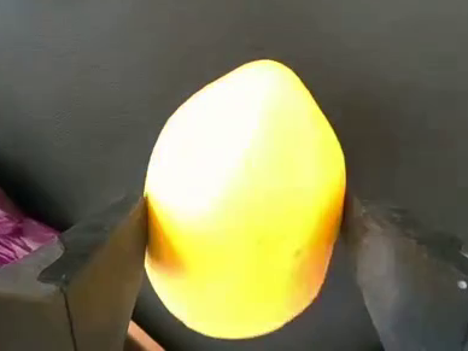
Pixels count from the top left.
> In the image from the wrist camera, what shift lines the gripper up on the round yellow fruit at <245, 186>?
Left by 0.002m, up by 0.014m.
